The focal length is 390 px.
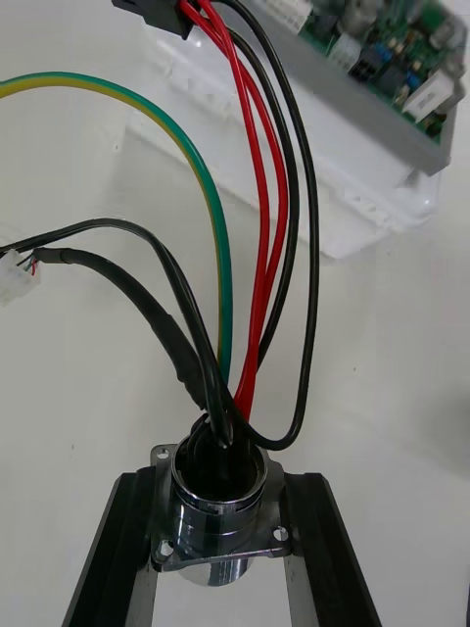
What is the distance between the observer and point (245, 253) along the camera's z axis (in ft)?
1.094

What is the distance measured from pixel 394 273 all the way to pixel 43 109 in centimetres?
35.3

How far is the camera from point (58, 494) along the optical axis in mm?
234

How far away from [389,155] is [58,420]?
0.278m

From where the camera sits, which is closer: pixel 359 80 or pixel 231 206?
pixel 359 80

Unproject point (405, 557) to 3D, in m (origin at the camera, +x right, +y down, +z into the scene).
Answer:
(0.147, 0.208, 0.320)

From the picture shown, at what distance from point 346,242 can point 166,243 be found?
15.9 cm

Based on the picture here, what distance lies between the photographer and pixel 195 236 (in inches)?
12.52

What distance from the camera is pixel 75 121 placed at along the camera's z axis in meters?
0.303

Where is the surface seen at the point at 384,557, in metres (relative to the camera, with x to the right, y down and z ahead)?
(0.125, 0.202, 0.312)

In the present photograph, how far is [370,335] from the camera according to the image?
367mm

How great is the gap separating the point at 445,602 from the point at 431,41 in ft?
1.449

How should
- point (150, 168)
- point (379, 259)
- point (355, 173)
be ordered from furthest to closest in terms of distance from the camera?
point (379, 259), point (150, 168), point (355, 173)

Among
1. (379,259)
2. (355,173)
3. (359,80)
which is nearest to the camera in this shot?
(359,80)

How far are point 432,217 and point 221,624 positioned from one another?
0.449m

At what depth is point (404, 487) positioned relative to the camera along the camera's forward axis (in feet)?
1.109

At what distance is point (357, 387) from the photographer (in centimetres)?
34.5

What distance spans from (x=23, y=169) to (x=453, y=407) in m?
0.441

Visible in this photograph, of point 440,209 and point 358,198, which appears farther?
point 440,209

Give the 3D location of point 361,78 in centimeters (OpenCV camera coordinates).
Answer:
(7.8, -14.0, 22.8)

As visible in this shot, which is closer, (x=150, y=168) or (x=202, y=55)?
(x=202, y=55)

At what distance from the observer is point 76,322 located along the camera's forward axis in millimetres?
265

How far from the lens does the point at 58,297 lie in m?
0.264
